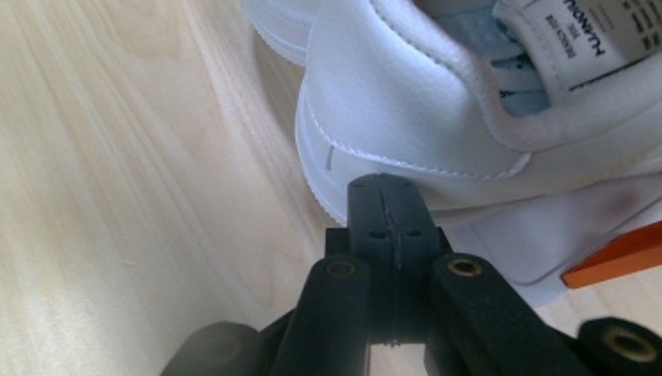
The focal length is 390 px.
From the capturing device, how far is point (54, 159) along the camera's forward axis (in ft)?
0.621

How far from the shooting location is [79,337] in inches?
6.68

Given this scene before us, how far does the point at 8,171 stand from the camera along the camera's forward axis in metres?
0.188

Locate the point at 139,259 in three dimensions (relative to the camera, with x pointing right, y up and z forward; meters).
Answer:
(-0.086, -0.032, 0.178)

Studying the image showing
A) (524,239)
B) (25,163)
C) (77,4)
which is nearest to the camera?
(524,239)

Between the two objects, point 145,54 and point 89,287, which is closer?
point 89,287

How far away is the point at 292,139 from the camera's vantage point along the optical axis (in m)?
0.191

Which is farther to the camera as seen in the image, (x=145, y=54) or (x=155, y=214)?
(x=145, y=54)

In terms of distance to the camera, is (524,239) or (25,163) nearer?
(524,239)

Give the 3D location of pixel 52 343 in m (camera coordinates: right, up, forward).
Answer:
(-0.119, -0.066, 0.169)

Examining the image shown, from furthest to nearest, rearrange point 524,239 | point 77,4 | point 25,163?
point 77,4, point 25,163, point 524,239

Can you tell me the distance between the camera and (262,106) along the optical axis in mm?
195

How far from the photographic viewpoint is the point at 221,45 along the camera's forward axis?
0.203 meters

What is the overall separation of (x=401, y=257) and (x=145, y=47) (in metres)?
0.190

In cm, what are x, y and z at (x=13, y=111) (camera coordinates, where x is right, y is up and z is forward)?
(-15.7, 3.8, 19.6)

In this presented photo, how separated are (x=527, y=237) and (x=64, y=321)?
0.206 metres

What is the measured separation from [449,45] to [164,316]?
158 mm

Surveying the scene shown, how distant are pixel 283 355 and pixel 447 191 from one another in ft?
0.202

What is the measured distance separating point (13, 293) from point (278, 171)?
0.127 metres

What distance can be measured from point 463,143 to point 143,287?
0.493 ft

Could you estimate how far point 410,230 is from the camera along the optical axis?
0.078 metres

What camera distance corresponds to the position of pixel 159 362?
0.167m

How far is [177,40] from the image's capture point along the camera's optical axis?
0.671ft
